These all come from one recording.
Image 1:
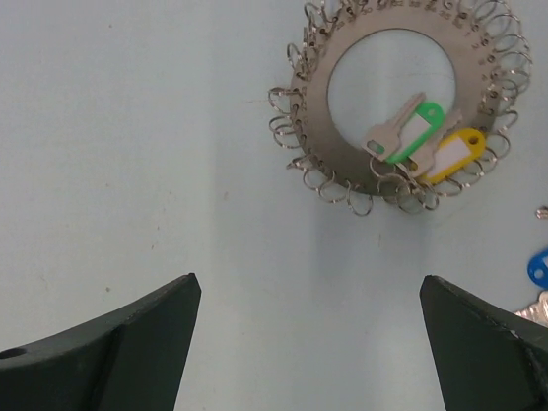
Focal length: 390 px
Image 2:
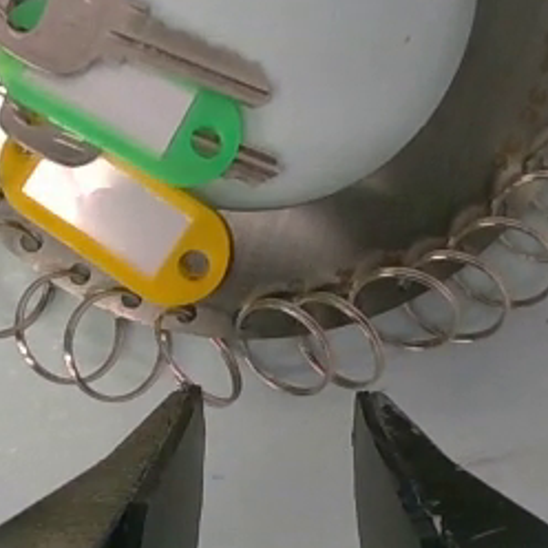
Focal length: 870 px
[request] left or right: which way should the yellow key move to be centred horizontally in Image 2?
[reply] right
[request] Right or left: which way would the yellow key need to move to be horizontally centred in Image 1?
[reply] left
